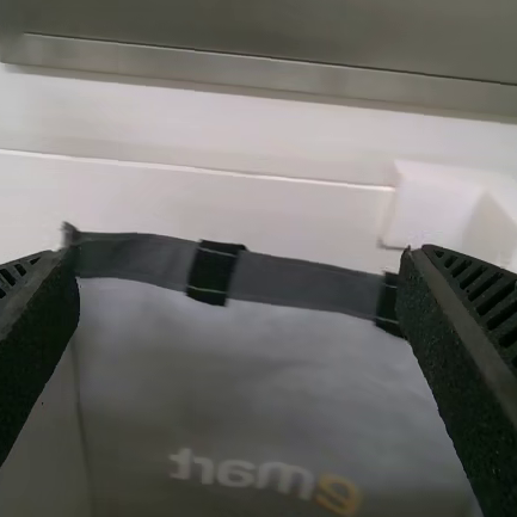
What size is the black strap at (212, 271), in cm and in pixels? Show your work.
Real span ~ 3.7 cm
Endpoints: (202, 300), (223, 243)
Apparent span = sqrt((223 - 202)**2 + (300 - 243)**2) = 61 px
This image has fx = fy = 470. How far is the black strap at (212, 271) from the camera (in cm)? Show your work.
Depth = focal length * real span / apparent span = 470 * 3.7 / 61 = 28.5 cm
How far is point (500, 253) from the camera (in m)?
0.324
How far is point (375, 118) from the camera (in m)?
0.498
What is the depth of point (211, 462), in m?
0.346
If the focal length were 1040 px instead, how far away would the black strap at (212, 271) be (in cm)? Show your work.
Depth = focal length * real span / apparent span = 1040 * 3.7 / 61 = 63.1 cm
